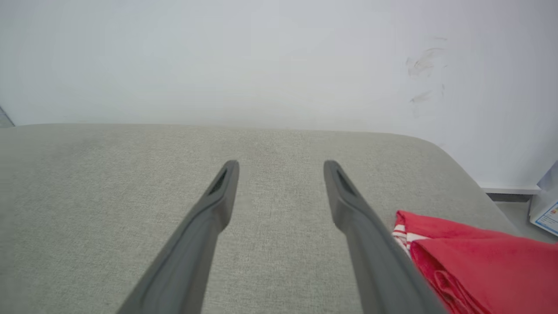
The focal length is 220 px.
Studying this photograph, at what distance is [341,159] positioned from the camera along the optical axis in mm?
354

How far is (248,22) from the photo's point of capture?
19.51 inches

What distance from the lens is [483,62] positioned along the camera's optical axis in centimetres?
48.7

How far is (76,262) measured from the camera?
211mm

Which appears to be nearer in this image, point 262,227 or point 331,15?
point 262,227

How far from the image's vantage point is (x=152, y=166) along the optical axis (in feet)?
1.100

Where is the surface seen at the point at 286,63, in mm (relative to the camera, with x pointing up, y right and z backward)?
(231, 22, -537)

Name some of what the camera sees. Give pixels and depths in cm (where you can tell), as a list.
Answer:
- garment (479, 262): 18.5 cm
- white box (546, 205)

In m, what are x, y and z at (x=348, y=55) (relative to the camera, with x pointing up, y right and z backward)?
(0.241, 0.173, -0.513)

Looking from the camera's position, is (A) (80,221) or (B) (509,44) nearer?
(A) (80,221)

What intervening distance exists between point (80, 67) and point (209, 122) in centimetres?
40.4

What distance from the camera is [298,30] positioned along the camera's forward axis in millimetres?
496

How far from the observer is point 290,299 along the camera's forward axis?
189mm

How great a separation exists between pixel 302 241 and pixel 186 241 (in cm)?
18.9

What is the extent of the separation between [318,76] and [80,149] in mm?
537

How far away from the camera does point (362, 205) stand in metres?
0.080

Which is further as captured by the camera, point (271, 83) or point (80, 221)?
point (271, 83)

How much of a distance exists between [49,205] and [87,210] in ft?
0.209
